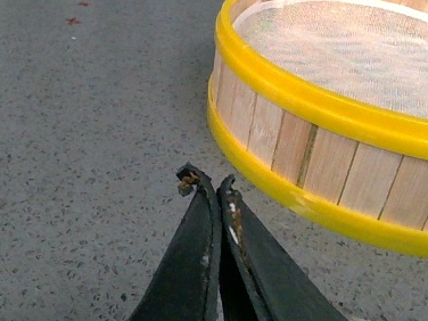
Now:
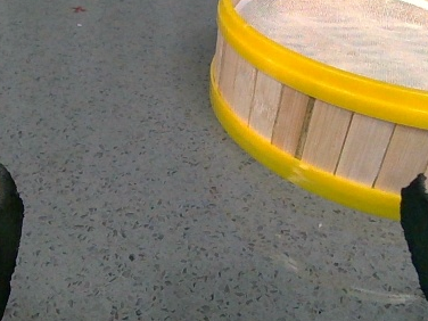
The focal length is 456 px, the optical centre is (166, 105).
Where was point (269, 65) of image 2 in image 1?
[269, 89]
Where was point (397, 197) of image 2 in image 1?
[404, 231]
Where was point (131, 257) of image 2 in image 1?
[123, 297]
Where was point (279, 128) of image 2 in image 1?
[280, 154]
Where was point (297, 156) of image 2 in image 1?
[299, 184]
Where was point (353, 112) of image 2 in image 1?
[358, 141]
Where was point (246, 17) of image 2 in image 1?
[244, 33]
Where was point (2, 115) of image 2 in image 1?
out of view
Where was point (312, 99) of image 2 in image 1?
[314, 127]
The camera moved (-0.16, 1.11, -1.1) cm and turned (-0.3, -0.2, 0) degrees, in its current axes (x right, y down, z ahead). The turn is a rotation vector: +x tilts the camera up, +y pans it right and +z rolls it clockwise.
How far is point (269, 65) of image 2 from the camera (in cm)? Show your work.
Same point in image 1: (269, 89)
Lens distortion: small
Without the rotation = (269, 89) rotated by (0.3, 0.2, 0) degrees = (271, 87)
Parallax in y = 87 - 65 = 22 px
Pixels from centre = 87 - 105 = -18 px
Depth = (focal length * move down - pixels from centre * move ahead) / parallax = (456 * 1.11 - (-18) * (-1.1)) / 22 = (506.16 - 19.8) / 22 = 486.36 / 22 = 22.1 cm
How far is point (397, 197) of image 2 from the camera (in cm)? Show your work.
Same point in image 1: (404, 231)
Lens distortion: small
Without the rotation = (404, 231) rotated by (0.3, 0.2, 0) degrees = (406, 229)
Parallax in y = 229 - 197 = 32 px
Pixels from centre = 229 - 105 = 124 px
Depth = (focal length * move down - pixels from centre * move ahead) / parallax = (456 * 1.11 - 124 * (-1.1)) / 32 = (506.16 - (-136.4)) / 32 = 642.56 / 32 = 20.1 cm
